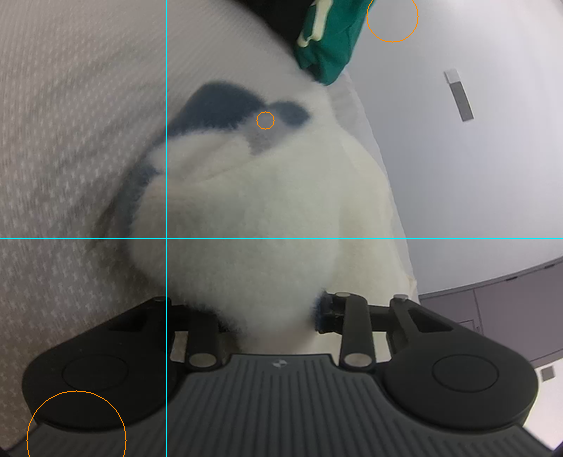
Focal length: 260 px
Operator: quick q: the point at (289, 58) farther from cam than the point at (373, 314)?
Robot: yes
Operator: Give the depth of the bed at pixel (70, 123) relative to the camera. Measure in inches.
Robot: 3.6
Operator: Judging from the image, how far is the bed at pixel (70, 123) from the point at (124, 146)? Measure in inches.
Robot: 1.4
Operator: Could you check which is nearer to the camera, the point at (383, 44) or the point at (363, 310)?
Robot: point at (363, 310)
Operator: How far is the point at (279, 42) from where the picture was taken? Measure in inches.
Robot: 13.9
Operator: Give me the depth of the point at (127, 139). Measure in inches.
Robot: 4.8
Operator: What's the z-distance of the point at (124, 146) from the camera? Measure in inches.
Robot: 4.7
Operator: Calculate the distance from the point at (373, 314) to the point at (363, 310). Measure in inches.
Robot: 0.4
